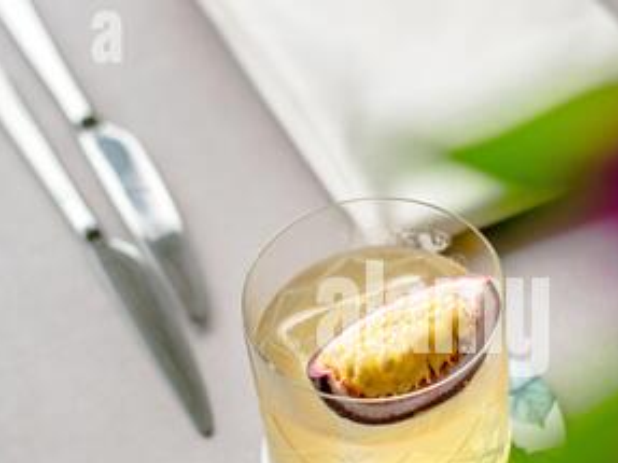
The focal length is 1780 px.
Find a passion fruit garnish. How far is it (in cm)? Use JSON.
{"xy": [408, 352], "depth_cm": 52.4}
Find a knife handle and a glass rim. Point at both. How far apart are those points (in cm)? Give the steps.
Knife handle: pixel (33, 145), depth ~ 76.9 cm
Glass rim: pixel (380, 199), depth ~ 59.3 cm
Gap in the image plane ~ 16.0 cm
Depth gap = 76.9 - 59.3 = 17.6 cm
Straight-line distance = sqrt(gap in the image plane**2 + depth gap**2) = sqrt(16.0**2 + 17.6**2) = 23.8 cm
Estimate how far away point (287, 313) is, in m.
0.62
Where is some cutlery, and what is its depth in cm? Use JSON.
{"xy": [102, 248], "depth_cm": 73.0}
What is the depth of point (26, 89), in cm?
79.4
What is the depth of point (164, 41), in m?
0.82
